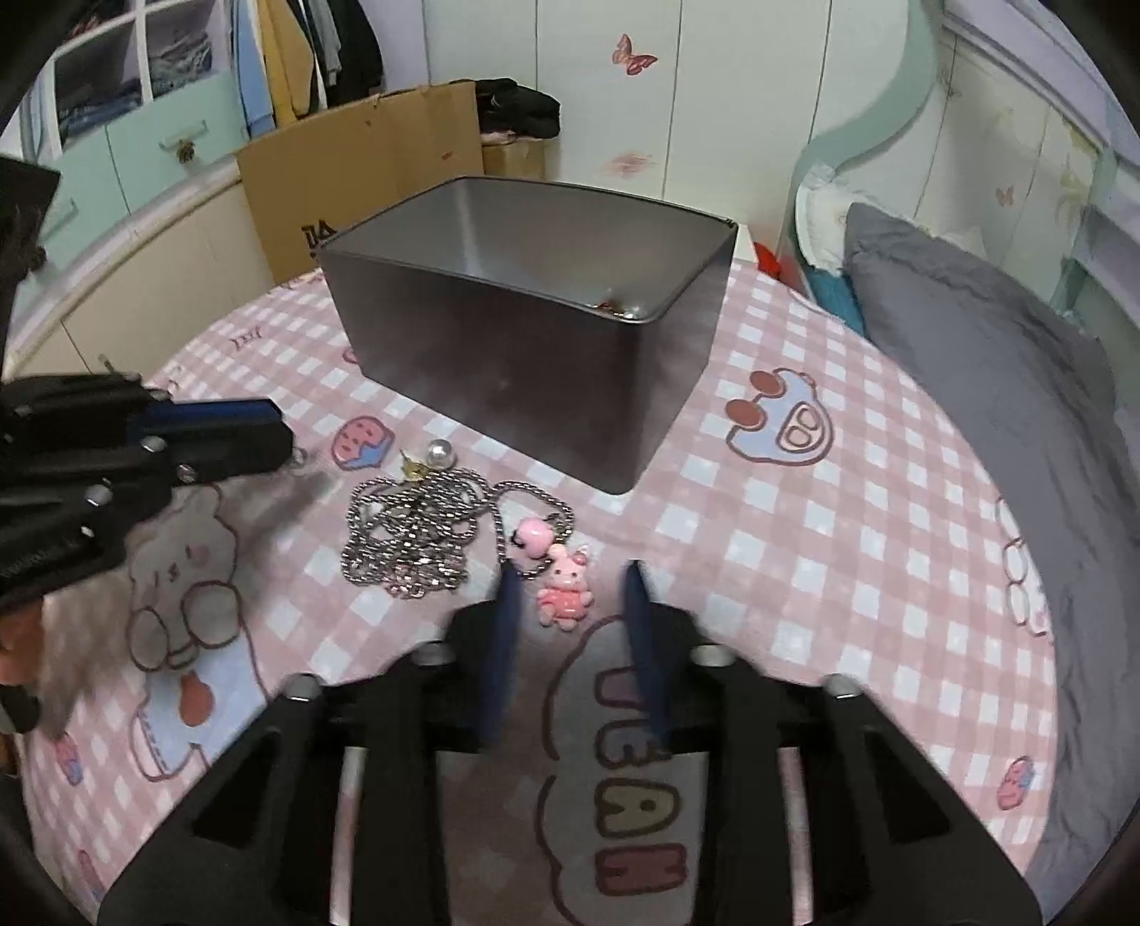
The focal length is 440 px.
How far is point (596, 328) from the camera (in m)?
0.100
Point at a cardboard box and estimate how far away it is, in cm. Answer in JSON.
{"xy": [326, 172], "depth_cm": 57.0}
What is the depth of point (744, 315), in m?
0.213
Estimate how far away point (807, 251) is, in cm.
87.4
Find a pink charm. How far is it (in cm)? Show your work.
Pixel: (563, 602)
Edge pixels: (544, 583), (591, 592)
Span in pixels = √((591 - 544)² + (592 - 583)²) = 48 px
Actual span ≈ 1.4 cm
Distance from the camera = focal length × actual span / span in pixels = 440 × 1.4 / 48 = 12.8 cm
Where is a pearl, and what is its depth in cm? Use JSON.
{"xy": [441, 454], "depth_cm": 15.2}
